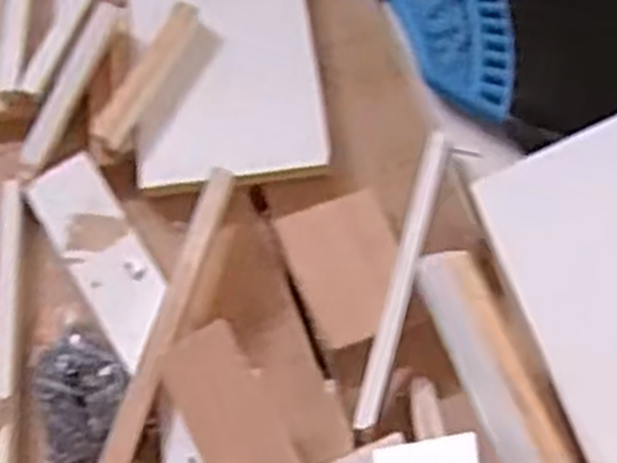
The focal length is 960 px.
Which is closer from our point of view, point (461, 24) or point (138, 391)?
point (138, 391)

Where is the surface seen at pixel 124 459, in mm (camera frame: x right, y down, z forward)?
(-119, 147, 626)

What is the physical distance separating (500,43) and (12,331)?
42.4cm

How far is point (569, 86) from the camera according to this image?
72.1 cm

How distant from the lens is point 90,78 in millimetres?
756

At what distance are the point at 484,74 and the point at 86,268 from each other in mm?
332

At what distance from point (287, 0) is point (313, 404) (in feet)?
1.110

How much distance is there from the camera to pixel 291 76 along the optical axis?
769 mm

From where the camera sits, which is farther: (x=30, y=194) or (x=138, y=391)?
(x=30, y=194)

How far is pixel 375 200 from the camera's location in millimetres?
721

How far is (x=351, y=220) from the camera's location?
2.359ft

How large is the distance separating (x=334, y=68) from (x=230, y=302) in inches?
8.69

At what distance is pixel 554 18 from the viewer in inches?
29.52

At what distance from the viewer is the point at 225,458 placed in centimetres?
62.5

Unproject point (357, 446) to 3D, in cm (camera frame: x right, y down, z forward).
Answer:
(3.4, 15.0, 67.2)

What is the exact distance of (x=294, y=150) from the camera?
0.738 m

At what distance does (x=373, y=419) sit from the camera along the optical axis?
2.168ft

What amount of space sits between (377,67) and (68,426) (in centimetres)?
36.9

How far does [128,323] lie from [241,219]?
121mm

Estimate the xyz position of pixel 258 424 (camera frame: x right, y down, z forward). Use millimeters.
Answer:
(-33, 127, 633)
